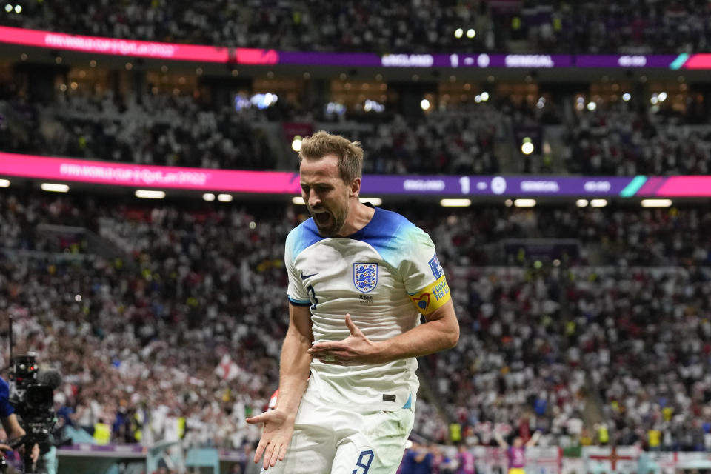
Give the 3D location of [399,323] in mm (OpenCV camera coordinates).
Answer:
(207, 406, 4625)

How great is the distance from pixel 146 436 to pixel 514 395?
10869 millimetres

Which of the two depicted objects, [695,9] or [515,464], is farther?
[695,9]

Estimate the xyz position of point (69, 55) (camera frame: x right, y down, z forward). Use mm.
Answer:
(-10787, -6870, 37125)

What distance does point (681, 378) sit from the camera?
2861 centimetres

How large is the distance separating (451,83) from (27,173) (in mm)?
19091

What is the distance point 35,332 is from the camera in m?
21.7

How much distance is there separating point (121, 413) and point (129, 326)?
7956 millimetres

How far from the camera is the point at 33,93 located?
126ft

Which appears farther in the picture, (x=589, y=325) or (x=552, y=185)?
(x=552, y=185)

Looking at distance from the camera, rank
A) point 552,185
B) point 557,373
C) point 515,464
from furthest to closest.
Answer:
point 552,185
point 557,373
point 515,464

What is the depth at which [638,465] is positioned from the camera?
747 inches

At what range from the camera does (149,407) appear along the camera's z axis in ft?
67.8

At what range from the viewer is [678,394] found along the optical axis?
2695 cm

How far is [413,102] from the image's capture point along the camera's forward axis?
4294cm

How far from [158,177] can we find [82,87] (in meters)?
7.54

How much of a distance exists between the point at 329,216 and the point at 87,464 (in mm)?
11591

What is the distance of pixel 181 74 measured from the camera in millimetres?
41500

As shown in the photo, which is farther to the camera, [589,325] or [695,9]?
[695,9]

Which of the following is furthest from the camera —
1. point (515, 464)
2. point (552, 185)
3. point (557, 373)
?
point (552, 185)

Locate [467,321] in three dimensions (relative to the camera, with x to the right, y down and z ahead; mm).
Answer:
(3599, 2696, 31516)

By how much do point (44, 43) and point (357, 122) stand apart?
1283cm

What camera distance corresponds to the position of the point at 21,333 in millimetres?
21281
